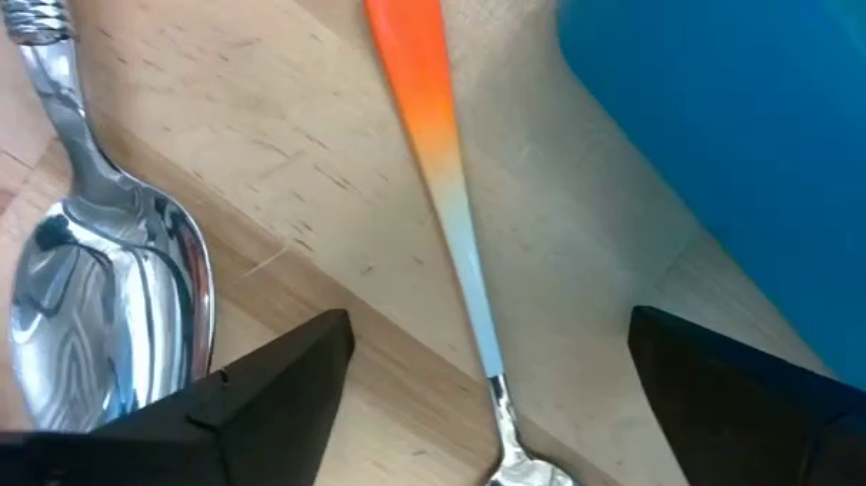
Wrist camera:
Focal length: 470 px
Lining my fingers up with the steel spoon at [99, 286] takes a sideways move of 0.08 metres to the left.
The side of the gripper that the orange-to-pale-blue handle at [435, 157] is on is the left.
